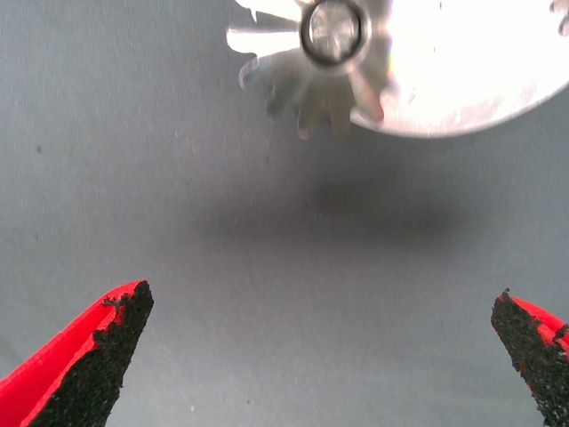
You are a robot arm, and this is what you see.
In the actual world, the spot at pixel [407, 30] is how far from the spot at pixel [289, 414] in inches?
8.3 inches
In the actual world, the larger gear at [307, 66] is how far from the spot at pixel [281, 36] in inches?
0.5 inches
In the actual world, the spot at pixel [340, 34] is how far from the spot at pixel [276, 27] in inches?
0.8 inches
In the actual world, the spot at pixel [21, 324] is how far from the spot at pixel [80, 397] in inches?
5.3 inches
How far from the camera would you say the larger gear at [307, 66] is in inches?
4.3 inches
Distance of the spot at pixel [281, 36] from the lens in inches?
4.1 inches
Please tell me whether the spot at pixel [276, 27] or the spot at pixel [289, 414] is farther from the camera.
the spot at pixel [289, 414]
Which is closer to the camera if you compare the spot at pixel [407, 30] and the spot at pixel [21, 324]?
the spot at pixel [407, 30]
